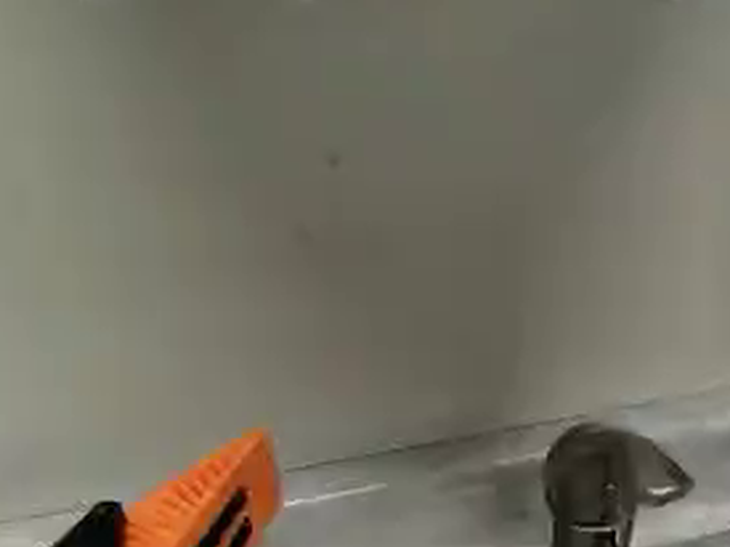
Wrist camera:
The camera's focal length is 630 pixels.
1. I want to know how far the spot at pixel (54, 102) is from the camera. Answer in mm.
295mm
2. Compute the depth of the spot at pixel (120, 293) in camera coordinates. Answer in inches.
14in
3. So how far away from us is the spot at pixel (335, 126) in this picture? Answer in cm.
30cm
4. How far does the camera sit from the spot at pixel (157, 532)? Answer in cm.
14cm
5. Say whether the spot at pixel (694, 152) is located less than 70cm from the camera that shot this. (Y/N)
Y
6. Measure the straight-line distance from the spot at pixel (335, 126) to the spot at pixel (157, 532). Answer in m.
0.20m
